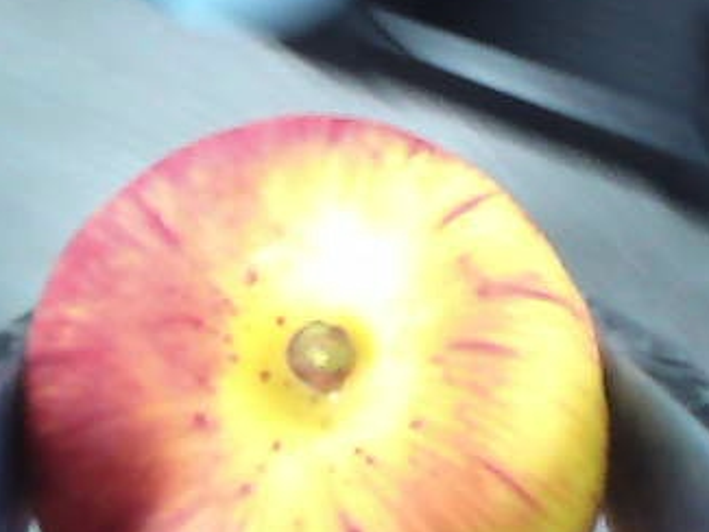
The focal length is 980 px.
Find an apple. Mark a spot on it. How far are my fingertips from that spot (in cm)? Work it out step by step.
Where the fingertips would meet: at (319, 328), depth ≈ 13.4 cm
Apple: at (315, 369), depth ≈ 10.0 cm
Ahead = object depth − fingertip depth = 10.0 − 13.4 = -3.4 cm
Right of the fingertips ≈ 0.0 cm
Down from the fingertips ≈ -0.2 cm
Straight-line distance = √(ahead² + right² + down²) = √((-3.4)² + 0.0² + (-0.2)²) = 3.4 cm
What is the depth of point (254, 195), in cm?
10.9
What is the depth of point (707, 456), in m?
0.10
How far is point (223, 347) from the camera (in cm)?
10.1
